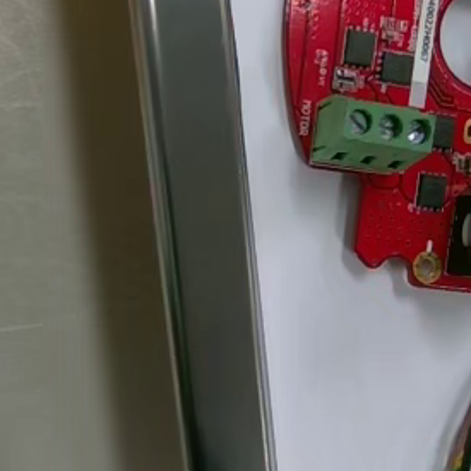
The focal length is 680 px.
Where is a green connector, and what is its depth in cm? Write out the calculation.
Location: (341, 131)
Edges: (316, 129), (431, 148)
Apparent span = sqrt((431 - 316)^2 + (148 - 129)^2) = 117 px
Physical span ≈ 2.0 cm
Depth = focal length * physical span / apparent span = 680 * 2.0 / 117 = 11.6 cm
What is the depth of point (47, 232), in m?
0.10
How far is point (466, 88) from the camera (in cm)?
12.6
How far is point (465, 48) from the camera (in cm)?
12.9
